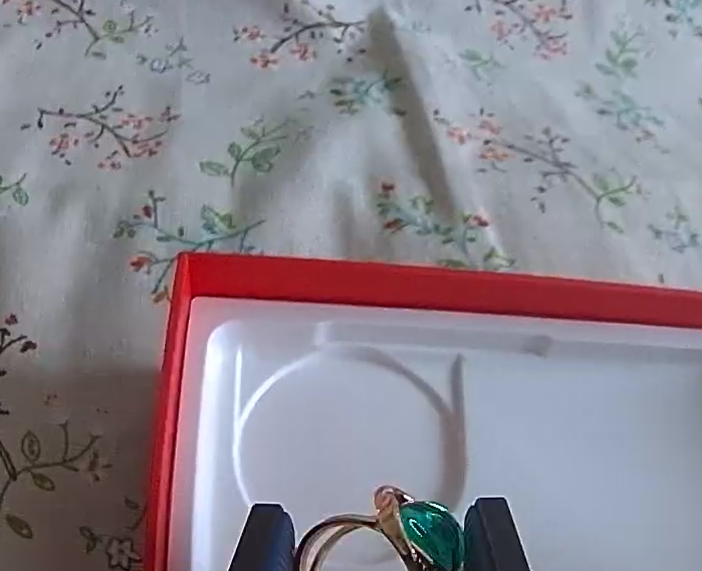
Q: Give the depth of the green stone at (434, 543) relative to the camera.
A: about 11.7 cm
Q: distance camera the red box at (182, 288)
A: about 15.2 cm
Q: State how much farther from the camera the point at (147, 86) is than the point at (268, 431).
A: about 11.2 cm
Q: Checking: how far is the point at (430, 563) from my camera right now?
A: about 11.6 cm
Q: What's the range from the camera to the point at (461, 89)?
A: about 29.1 cm
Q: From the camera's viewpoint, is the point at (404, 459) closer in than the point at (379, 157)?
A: yes
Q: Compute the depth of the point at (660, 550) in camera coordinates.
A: about 15.3 cm
